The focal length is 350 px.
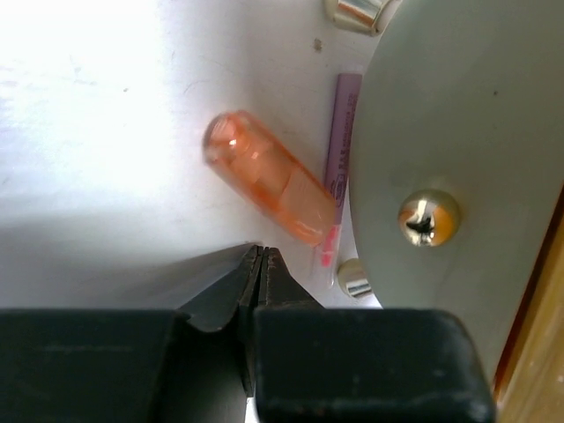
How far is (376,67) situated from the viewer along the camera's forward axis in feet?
0.433

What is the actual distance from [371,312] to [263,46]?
116 millimetres

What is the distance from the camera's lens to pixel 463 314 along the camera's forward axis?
14.4 centimetres

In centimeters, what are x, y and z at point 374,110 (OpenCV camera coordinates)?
(4.0, -4.2, 13.8)

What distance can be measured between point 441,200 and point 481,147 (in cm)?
2.3

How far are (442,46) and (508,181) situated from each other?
5.0 centimetres

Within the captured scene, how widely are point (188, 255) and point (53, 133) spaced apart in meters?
0.057

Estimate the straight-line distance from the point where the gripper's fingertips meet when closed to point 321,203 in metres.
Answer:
0.037

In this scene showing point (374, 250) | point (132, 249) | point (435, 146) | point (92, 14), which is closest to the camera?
point (92, 14)

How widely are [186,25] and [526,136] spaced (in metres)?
0.108

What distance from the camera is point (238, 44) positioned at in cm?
11.6

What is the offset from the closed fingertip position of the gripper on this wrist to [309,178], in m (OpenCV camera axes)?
(0.020, -0.033, 0.002)

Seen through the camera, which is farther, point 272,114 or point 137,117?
point 272,114

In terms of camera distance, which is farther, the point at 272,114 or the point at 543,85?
the point at 272,114

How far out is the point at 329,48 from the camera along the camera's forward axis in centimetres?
15.6

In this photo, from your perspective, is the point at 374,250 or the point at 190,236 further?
the point at 374,250

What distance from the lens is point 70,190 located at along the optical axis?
87 millimetres

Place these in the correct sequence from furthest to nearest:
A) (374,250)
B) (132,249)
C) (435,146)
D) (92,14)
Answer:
(374,250) > (435,146) > (132,249) > (92,14)

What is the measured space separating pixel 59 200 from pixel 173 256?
41 mm

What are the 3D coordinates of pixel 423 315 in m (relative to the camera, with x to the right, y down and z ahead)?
(0.015, 0.010, 0.034)

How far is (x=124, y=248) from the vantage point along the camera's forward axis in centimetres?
10.2

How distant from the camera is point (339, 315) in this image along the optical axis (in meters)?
0.034

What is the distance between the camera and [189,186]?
0.377ft

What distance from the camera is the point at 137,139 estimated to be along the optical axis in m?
0.097

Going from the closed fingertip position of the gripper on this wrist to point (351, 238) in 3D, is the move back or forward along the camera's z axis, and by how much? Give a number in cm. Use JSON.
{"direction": "forward", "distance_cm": 7.3}

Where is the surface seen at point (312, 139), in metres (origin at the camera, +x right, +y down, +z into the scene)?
(0.018, -0.036, 0.164)

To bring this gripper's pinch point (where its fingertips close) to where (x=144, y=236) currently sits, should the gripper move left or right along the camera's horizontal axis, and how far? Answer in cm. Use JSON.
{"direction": "left", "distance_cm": 3.5}
